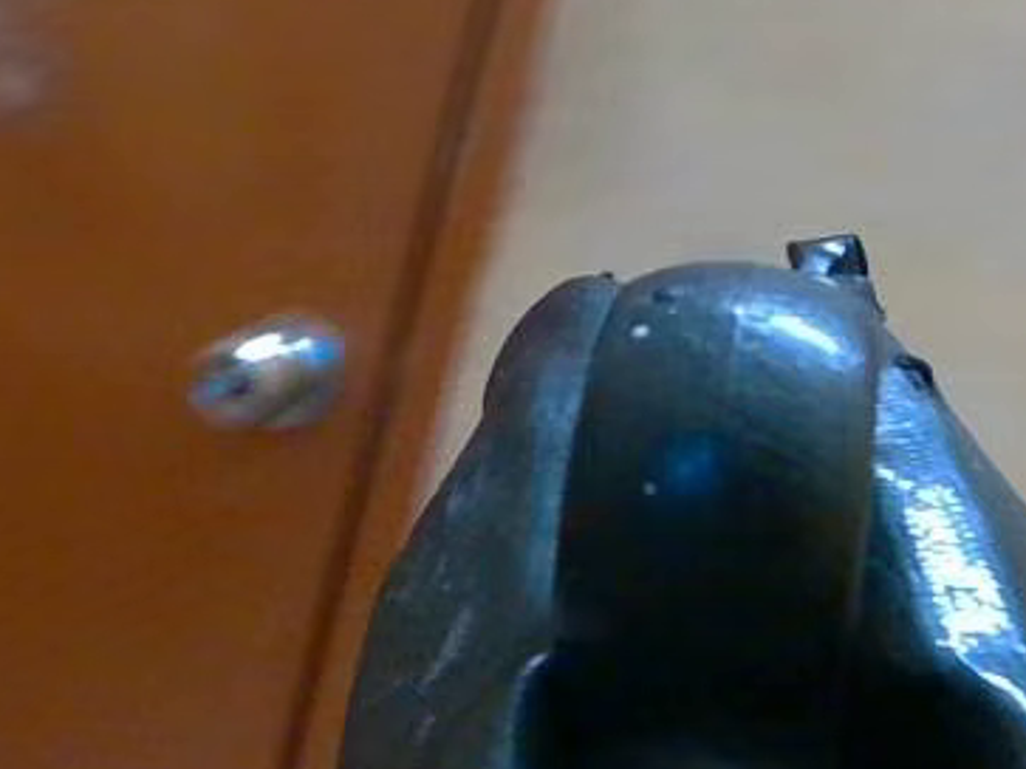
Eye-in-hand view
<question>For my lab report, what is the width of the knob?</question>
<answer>5.4 centimeters</answer>
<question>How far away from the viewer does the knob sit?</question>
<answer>59.0 centimeters</answer>
